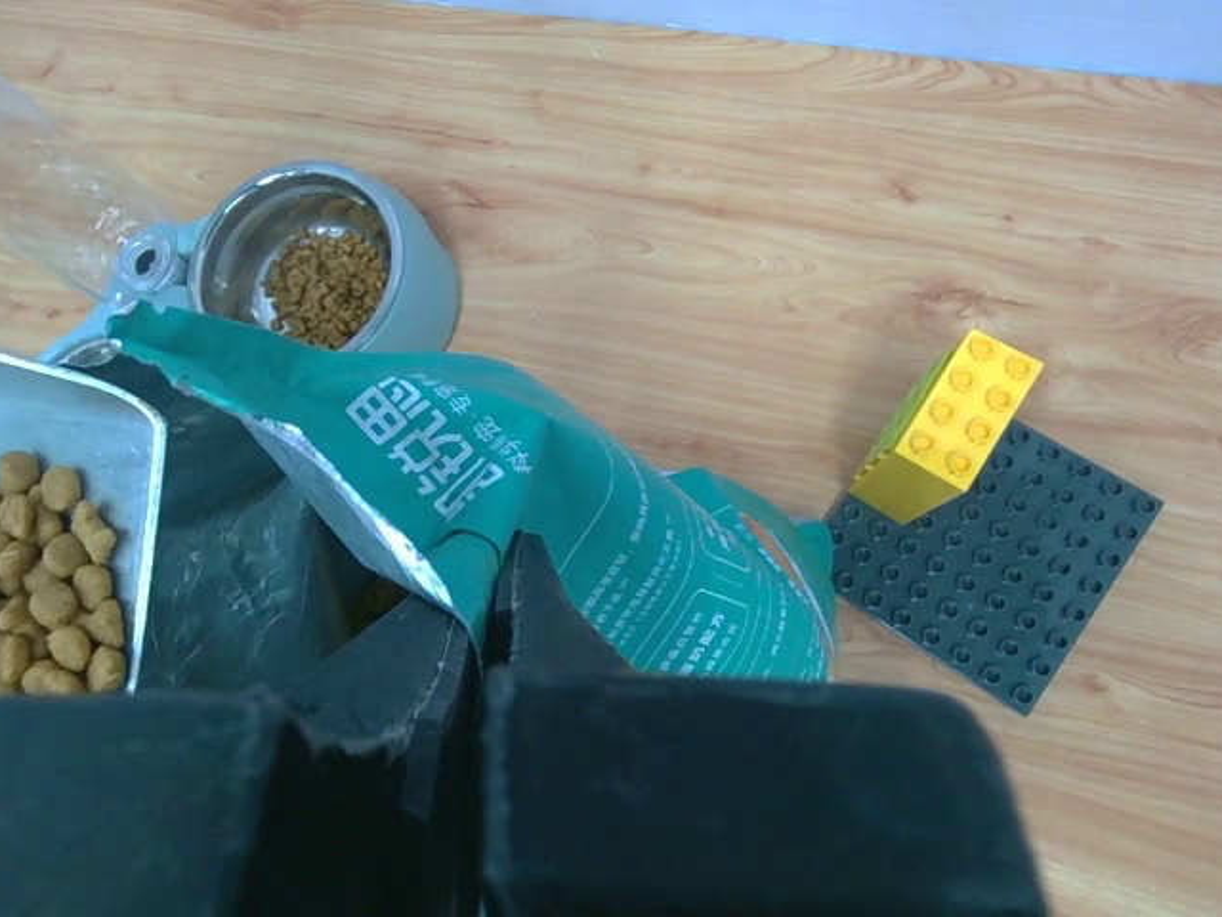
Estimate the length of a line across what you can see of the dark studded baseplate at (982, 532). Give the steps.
Actual size ≈ 12.7 cm
Opposite edges: (913, 642), (1044, 436)
Size in pixels = √((1044 - 913)² + (642 - 436)²) = 244 px
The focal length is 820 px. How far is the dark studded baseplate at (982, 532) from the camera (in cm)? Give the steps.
Distance from the camera = focal length × actual size / size in pixels = 820 × 12.7 / 244 = 42.7 cm
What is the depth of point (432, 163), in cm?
53.2
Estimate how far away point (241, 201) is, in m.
0.49
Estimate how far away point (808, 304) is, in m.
0.47
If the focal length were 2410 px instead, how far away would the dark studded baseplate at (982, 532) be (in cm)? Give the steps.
Distance from the camera = focal length × actual size / size in pixels = 2410 × 12.7 / 244 = 125.4 cm
